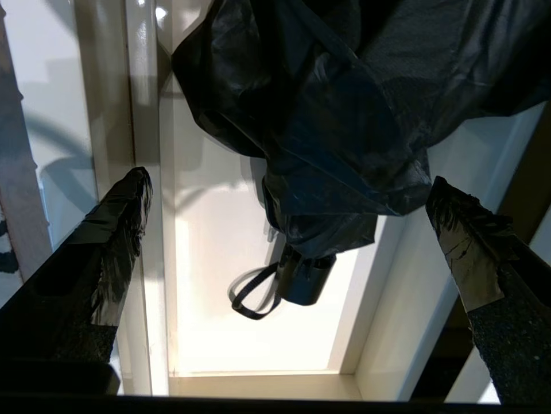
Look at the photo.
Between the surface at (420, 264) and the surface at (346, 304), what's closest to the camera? surface at (420, 264)
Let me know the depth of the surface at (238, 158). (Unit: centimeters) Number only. 25.2
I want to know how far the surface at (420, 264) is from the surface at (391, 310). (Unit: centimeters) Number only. 6.0
